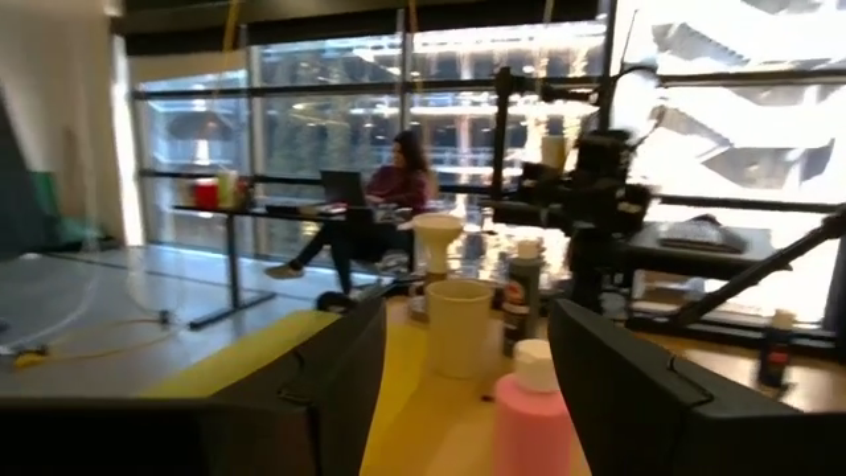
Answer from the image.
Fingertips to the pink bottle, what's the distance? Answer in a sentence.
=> The gap between the jaw tips and the pink bottle is about 16.5 cm.
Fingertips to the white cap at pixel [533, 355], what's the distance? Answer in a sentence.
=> The gap between the jaw tips and the white cap at pixel [533, 355] is about 15.5 cm.
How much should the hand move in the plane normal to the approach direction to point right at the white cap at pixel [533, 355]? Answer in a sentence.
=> To line the gripper up with the white cap at pixel [533, 355] in its own frame, it should move 5.1 cm to the right and 9.1 cm down.
